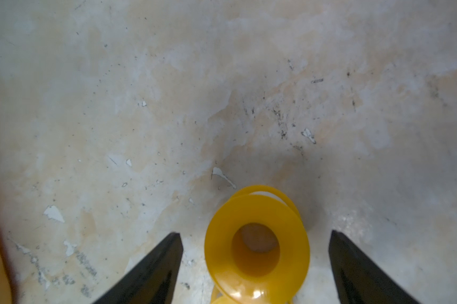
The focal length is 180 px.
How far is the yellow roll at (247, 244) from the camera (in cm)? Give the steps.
Real span ≈ 5.5 cm
Endpoints: (204, 244), (308, 244)
Apparent span = 308 - 204 = 104 px
Distance = focal length × real span / apparent span = 180 × 5.5 / 104 = 9.5 cm
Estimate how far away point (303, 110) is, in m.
0.120
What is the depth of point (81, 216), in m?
0.142
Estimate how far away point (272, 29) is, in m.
0.124
